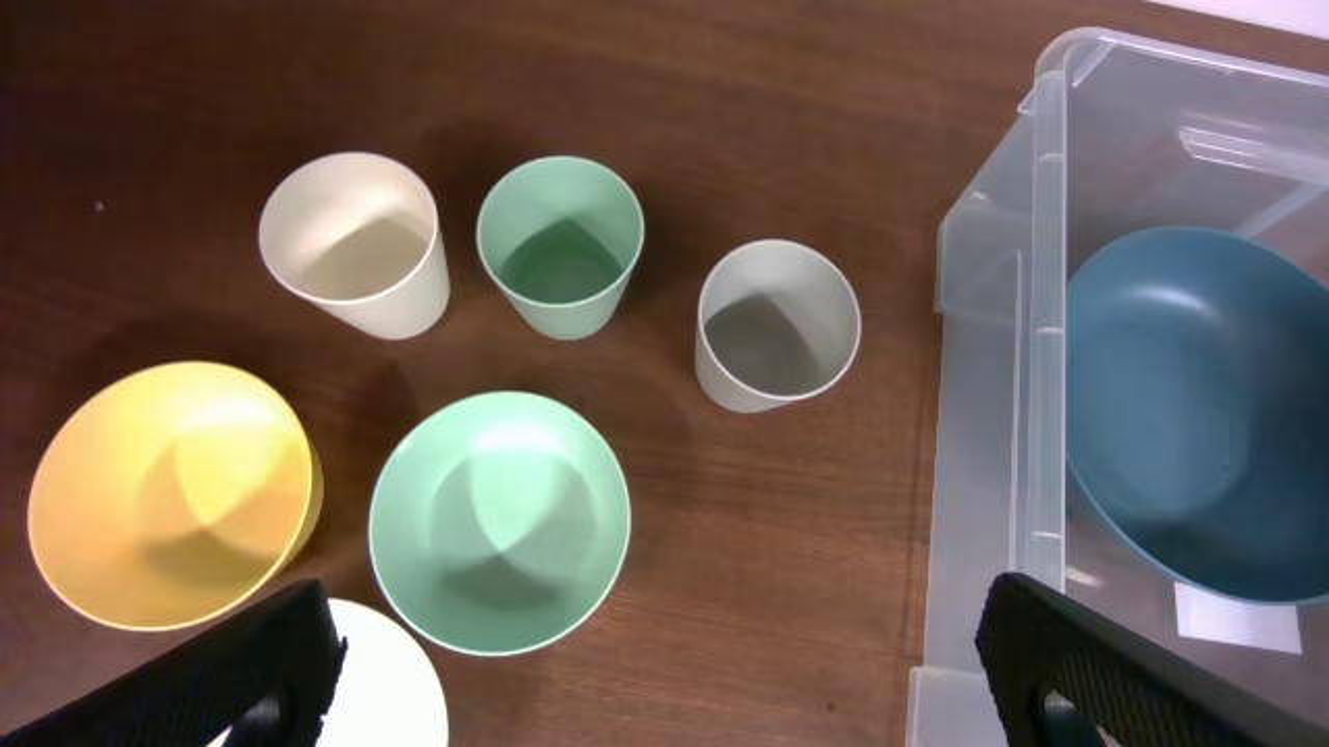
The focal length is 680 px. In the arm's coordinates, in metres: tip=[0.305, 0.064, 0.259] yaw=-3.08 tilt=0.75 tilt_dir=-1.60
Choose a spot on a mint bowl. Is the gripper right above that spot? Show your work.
Mint bowl: at (499, 517)
Going straight down, the gripper lands at: (620, 585)
Offset right in the image ≈ -0.065 m
Offset up in the image ≈ 0.034 m
Image right, in the arm's axes = (cos(yaw), sin(yaw)) = (cos(-3.08), sin(-3.08)) = (-0.998, -0.062)
Image up, in the arm's axes = (-sin(yaw), cos(yaw)) = (0.062, -0.998)
Move = offset right × image right + offset up × image up = -0.065 × (-0.998, -0.062) + 0.034 × (0.062, -0.998) = (0.067, -0.030) m
Goal = tip + move = (0.305, 0.064) + (0.067, -0.030) = (0.372, 0.034) m
Distance to move = √(0.067² + (-0.030)²) = 0.073 m
Lined up (within 0.02 m)? 0.073 ≥ 0.02, so no
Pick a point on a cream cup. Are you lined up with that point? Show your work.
Cream cup: at (356, 237)
Going straight down, the gripper lands at: (620, 585)
Offset right in the image ≈ -0.146 m
Offset up in the image ≈ 0.177 m
Image right, in the arm's axes = (cos(yaw), sin(yaw)) = (cos(-3.08), sin(-3.08)) = (-0.998, -0.062)
Image up, in the arm's axes = (-sin(yaw), cos(yaw)) = (0.062, -0.998)
Move = offset right × image right + offset up × image up = -0.146 × (-0.998, -0.062) + 0.177 × (0.062, -0.998) = (0.157, -0.168) m
Goal = tip + move = (0.305, 0.064) + (0.157, -0.168) = (0.462, -0.104) m
Distance to move = √(0.157² + (-0.168)²) = 0.230 m
Lined up (within 0.02 m)? 0.230 ≥ 0.02, so no
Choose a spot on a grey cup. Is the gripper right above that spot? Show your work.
Grey cup: at (775, 322)
Going straight down, the gripper lands at: (620, 585)
Offset right in the image ≈ 0.084 m
Offset up in the image ≈ 0.144 m
Image right, in the arm's axes = (cos(yaw), sin(yaw)) = (cos(-3.08), sin(-3.08)) = (-0.998, -0.062)
Image up, in the arm's axes = (-sin(yaw), cos(yaw)) = (0.062, -0.998)
Move = offset right × image right + offset up × image up = 0.084 × (-0.998, -0.062) + 0.144 × (0.062, -0.998) = (-0.075, -0.149) m
Goal = tip + move = (0.305, 0.064) + (-0.075, -0.149) = (0.230, -0.085) m
Distance to move = √((-0.075)² + (-0.149)²) = 0.167 m
Lined up (within 0.02 m)? 0.167 ≥ 0.02, so no
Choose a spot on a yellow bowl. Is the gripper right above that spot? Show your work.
Yellow bowl: at (169, 492)
Going straight down, the gripper lands at: (620, 585)
Offset right in the image ≈ -0.233 m
Offset up in the image ≈ 0.043 m
Image right, in the arm's axes = (cos(yaw), sin(yaw)) = (cos(-3.08), sin(-3.08)) = (-0.998, -0.062)
Image up, in the arm's axes = (-sin(yaw), cos(yaw)) = (0.062, -0.998)
Move = offset right × image right + offset up × image up = -0.233 × (-0.998, -0.062) + 0.043 × (0.062, -0.998) = (0.235, -0.028) m
Goal = tip + move = (0.305, 0.064) + (0.235, -0.028) = (0.540, 0.036) m
Distance to move = √(0.235² + (-0.028)²) = 0.237 m
Lined up (within 0.02 m)? 0.237 ≥ 0.02, so no
